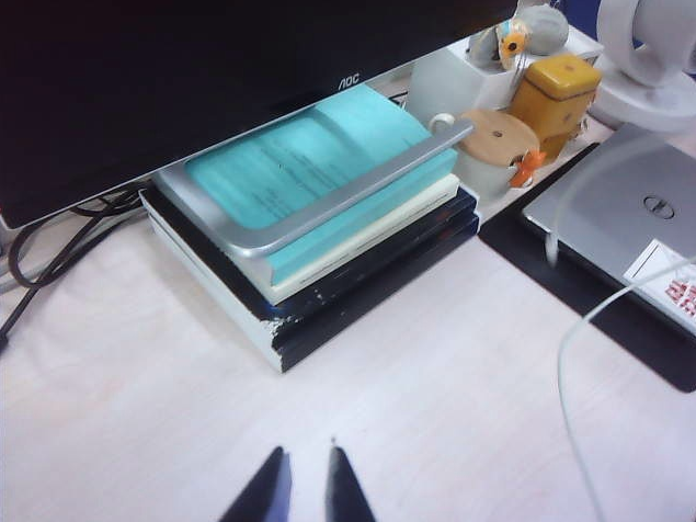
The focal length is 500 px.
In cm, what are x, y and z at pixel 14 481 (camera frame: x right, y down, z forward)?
(-23.8, 15.8, 35.8)

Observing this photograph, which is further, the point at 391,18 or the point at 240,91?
the point at 391,18

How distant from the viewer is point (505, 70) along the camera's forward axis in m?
0.595

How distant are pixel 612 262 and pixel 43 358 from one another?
1.865 feet

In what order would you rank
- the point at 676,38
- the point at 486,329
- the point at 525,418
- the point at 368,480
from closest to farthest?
the point at 368,480 < the point at 525,418 < the point at 486,329 < the point at 676,38

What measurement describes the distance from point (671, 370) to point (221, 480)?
17.22 inches

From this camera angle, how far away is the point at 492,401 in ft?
1.468

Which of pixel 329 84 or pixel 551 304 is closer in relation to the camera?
pixel 329 84

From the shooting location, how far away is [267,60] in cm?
33.2

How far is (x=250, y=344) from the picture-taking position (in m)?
0.452

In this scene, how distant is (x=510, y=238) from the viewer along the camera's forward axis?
1.913 feet

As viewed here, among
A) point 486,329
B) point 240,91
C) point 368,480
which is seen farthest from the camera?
point 486,329

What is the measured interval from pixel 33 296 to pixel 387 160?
344 mm

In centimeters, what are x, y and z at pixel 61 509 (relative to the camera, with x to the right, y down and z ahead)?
(-20.0, 17.4, 35.2)

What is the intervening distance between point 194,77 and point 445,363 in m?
0.322

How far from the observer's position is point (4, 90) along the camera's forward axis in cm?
22.7

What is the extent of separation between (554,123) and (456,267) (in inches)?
9.38

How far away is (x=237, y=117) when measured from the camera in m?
0.345

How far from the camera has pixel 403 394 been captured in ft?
1.447

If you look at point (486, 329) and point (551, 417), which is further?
point (486, 329)

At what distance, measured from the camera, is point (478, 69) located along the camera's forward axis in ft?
1.928

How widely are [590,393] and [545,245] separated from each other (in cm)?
18.3

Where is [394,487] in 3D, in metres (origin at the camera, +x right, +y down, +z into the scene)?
(0.036, 0.177, 0.389)
